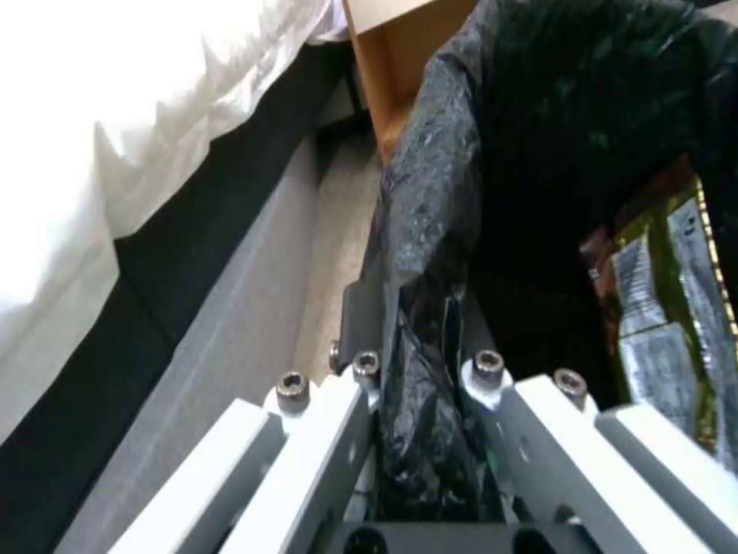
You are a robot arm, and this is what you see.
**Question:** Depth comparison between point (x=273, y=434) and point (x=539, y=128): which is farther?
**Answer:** point (x=539, y=128)

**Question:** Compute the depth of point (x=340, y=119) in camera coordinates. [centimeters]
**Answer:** 132.8 centimetres

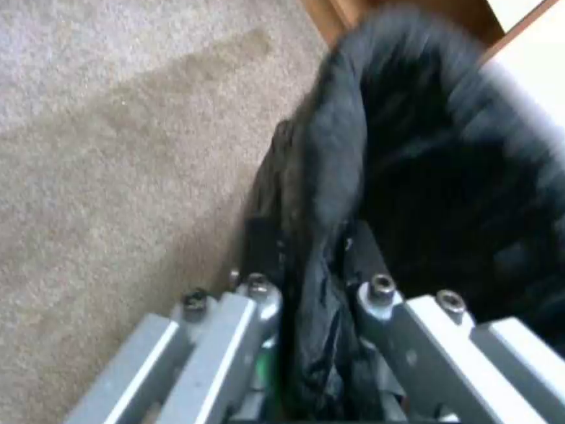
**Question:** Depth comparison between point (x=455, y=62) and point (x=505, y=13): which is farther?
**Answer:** point (x=505, y=13)

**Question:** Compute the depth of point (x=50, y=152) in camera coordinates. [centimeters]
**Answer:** 30.3 centimetres

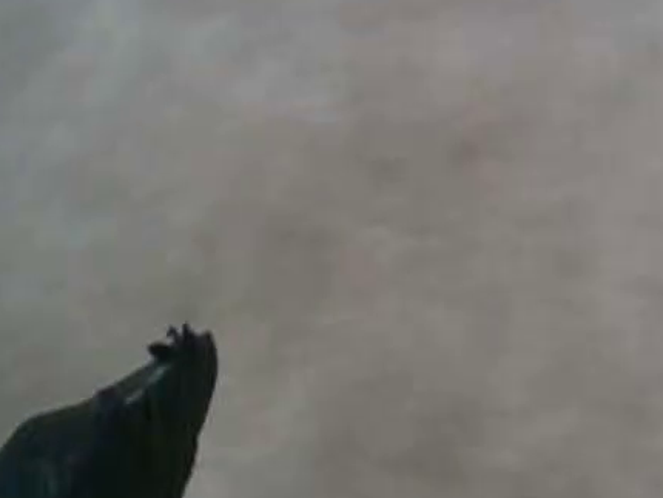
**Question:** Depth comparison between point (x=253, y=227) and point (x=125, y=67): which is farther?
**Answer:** point (x=125, y=67)

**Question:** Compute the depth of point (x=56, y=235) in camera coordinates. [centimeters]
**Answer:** 44.6 centimetres

